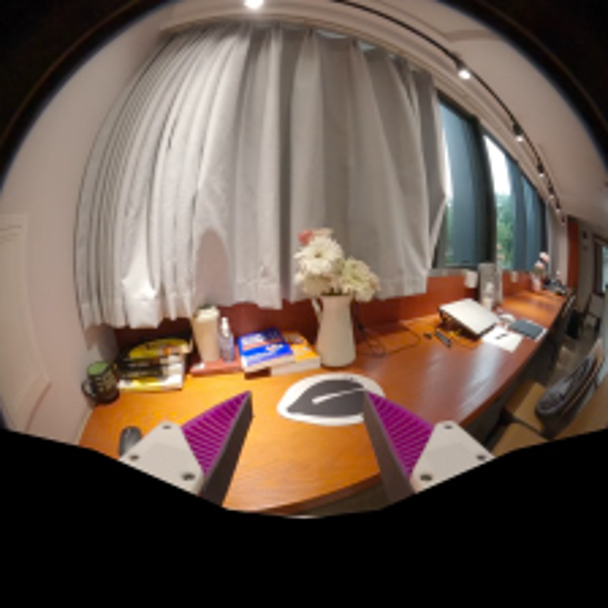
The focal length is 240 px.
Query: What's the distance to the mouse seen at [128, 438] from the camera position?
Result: 12.4 in
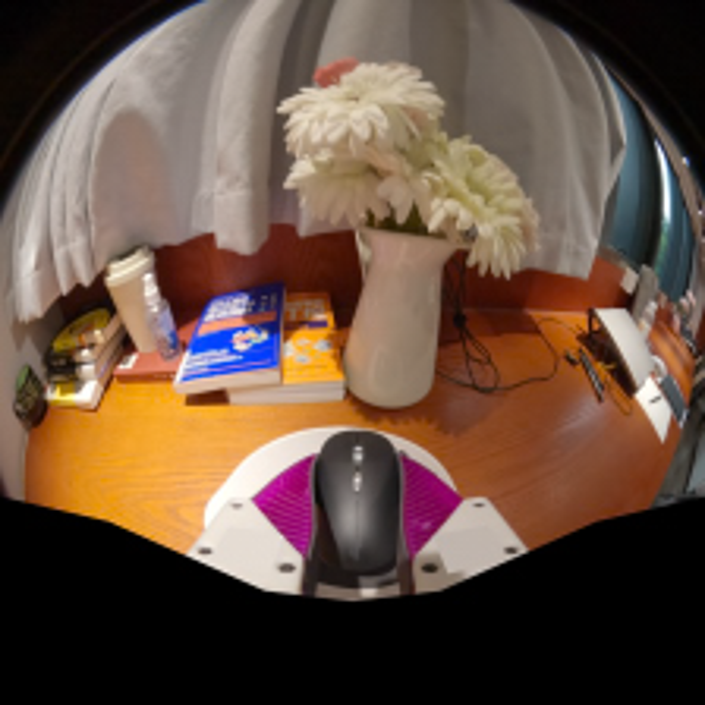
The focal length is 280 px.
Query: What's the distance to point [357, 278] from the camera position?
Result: 19.2 in
